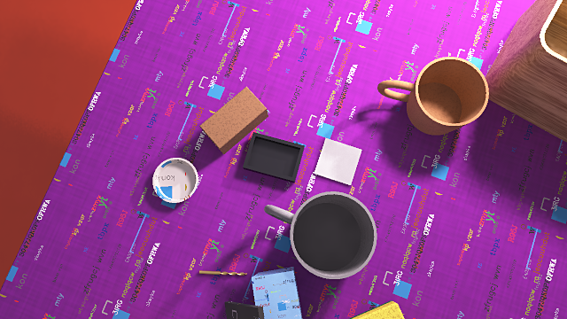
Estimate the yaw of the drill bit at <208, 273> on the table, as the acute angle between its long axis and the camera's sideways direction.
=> approx. 3 degrees
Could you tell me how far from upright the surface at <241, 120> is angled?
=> approx. 90 degrees
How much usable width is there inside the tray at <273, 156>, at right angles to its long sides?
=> approx. 3.9 centimeters
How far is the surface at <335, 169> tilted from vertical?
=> approx. 90 degrees
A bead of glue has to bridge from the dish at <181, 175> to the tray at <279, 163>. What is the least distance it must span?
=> approx. 5.9 centimeters
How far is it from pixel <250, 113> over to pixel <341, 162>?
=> approx. 13.4 centimeters
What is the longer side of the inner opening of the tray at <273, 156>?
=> approx. 6.0 centimeters
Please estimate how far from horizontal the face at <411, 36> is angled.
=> approx. 0 degrees
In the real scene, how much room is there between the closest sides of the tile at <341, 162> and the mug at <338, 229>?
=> approx. 2.6 centimeters
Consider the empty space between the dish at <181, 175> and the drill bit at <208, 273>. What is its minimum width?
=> approx. 8.9 centimeters
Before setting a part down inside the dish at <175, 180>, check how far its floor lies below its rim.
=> approx. 1.0 centimeters
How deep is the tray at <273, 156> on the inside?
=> approx. 1.1 centimeters
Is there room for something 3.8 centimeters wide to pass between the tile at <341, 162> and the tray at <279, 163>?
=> no
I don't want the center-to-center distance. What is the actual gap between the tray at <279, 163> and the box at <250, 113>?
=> approx. 0.6 centimeters
